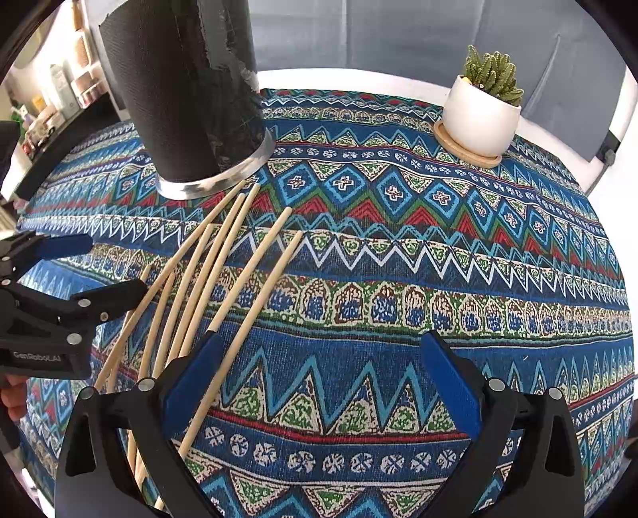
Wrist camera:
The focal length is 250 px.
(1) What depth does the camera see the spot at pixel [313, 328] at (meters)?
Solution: 0.119
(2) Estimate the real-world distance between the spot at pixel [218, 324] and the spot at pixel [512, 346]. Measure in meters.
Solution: 0.169
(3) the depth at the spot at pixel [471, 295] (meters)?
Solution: 0.125
